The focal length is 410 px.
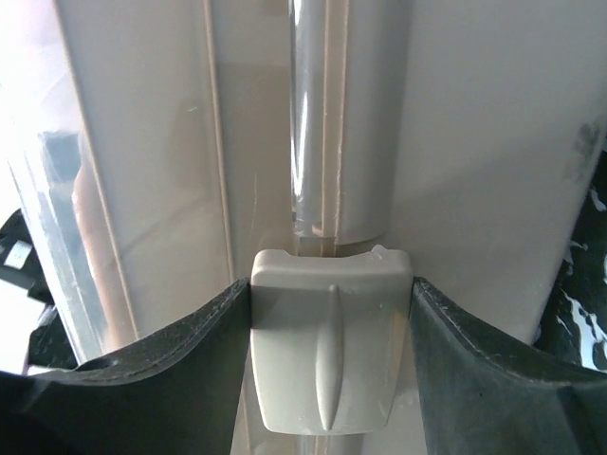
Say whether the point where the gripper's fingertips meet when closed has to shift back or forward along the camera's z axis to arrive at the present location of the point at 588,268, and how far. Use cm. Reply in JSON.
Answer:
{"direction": "forward", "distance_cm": 2.2}

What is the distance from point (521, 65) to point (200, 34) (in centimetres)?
9.1

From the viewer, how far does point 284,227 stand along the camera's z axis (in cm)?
14.4

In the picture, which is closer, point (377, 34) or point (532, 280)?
point (377, 34)

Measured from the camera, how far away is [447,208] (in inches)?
4.95

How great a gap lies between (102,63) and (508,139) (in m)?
0.12

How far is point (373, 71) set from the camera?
0.10m

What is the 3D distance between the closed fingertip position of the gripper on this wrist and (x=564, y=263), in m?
0.13

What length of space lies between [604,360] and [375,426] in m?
0.10

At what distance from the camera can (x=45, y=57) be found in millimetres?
120

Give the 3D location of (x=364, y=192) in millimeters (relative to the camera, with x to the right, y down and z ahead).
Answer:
(18, -10, 120)

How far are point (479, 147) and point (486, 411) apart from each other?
7.9 centimetres

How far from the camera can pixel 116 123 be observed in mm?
130

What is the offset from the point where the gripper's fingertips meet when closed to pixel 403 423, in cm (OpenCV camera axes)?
(3.7, 6.1, 1.4)

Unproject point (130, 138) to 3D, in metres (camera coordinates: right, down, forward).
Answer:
(-0.054, -0.028, 0.132)

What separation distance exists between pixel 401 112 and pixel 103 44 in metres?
0.09

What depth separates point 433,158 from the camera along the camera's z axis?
11.8cm

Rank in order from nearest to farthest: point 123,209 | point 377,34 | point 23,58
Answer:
point 377,34 → point 23,58 → point 123,209

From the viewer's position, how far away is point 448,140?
116 mm

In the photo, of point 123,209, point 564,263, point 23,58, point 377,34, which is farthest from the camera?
point 564,263

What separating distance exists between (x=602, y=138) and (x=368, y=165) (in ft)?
0.28

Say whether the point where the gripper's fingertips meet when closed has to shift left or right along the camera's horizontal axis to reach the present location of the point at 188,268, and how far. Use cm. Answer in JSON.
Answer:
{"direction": "left", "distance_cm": 4.6}

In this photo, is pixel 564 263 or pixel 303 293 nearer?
pixel 303 293

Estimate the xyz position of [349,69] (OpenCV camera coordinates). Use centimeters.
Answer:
(1.2, -4.1, 10.5)

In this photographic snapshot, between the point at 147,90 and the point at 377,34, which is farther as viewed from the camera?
the point at 147,90

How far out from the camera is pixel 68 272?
153 millimetres

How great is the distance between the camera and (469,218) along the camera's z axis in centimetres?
12.9
